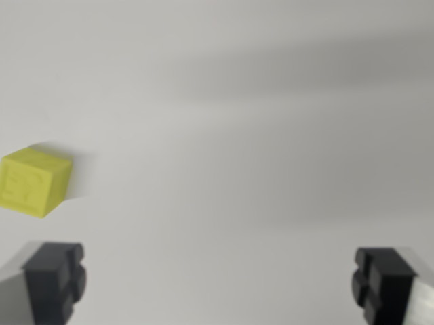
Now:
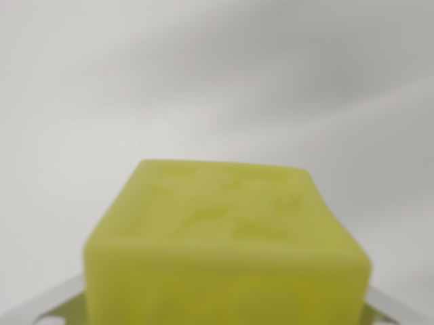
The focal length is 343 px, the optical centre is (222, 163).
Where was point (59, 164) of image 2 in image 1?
out of view
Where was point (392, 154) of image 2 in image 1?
[157, 215]
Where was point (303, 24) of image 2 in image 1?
[106, 119]
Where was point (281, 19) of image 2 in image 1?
[92, 112]
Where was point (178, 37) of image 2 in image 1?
[21, 106]
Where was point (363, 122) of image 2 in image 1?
[140, 189]
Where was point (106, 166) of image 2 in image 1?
out of view
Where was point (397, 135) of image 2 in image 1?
[161, 203]
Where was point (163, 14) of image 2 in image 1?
[14, 89]
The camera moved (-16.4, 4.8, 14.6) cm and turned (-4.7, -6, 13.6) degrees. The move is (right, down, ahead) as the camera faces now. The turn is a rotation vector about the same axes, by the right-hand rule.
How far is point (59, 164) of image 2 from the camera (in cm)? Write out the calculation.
Match in image 1: out of view, so can't triangulate
Depth ≈ 29.4 cm
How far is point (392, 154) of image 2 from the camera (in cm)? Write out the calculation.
Match in image 1: (157, 215)
Lens distortion: small
Without the rotation = (157, 215) rotated by (4.7, 6, -13.6) degrees = (204, 196)
Shift in x = 204 - 392 = -188 px
Pixels from centre = 204 - 222 = -18 px
Depth = (focal length · move right - pixels from centre · move ahead) / shift = (343 · (-16.4) - (-18) · 14.6) / (-188) = (-5625.2 - (-262.8)) / (-188) = -5362.4 / (-188) = 28.5 cm
